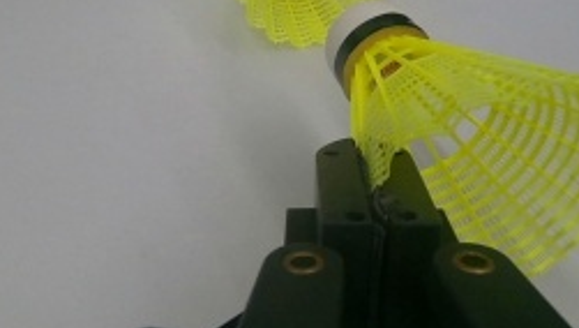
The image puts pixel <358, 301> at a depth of 78 millimetres.
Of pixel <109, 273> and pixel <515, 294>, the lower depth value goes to pixel <515, 294>.
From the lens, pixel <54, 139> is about 170 millimetres away.
